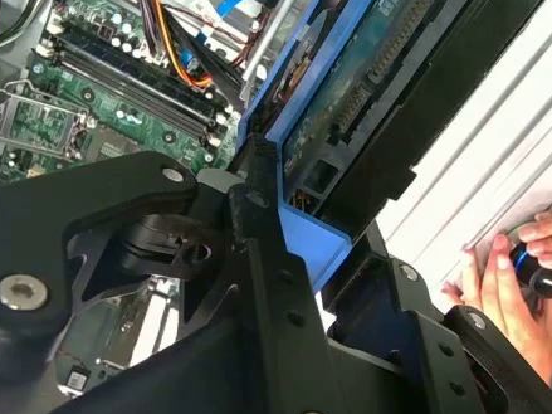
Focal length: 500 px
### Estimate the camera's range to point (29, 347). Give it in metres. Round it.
It's about 0.06 m away.

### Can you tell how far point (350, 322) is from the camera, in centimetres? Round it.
About 13 cm from the camera.

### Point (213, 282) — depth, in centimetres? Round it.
It's 11 cm away.

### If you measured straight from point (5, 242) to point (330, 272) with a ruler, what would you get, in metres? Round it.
Roughly 0.08 m.

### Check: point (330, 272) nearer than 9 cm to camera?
nope

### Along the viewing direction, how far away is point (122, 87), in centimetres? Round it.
It's roughly 41 cm from the lens.

